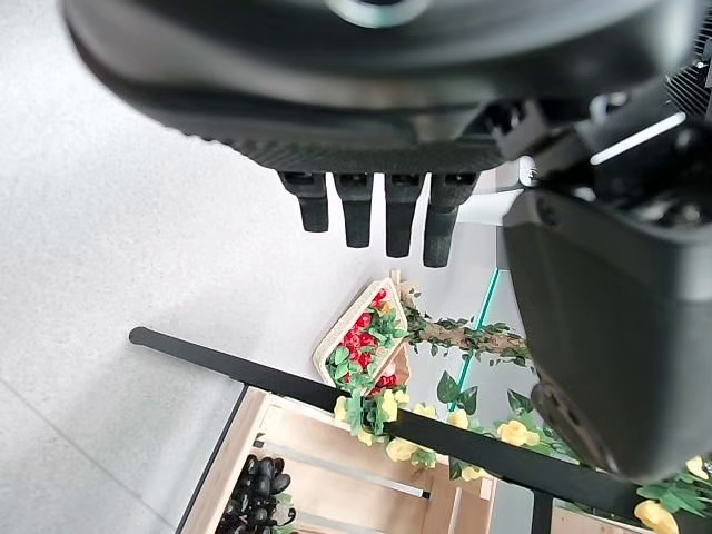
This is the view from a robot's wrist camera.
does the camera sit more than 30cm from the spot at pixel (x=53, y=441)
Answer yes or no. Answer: yes
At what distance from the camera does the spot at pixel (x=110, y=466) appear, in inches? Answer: 22.8in
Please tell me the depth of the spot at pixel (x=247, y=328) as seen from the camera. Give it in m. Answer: 0.810m
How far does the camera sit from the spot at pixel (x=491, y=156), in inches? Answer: 2.7in
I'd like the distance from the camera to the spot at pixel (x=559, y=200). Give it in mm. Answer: 60mm
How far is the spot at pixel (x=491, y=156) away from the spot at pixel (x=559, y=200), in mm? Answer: 17mm
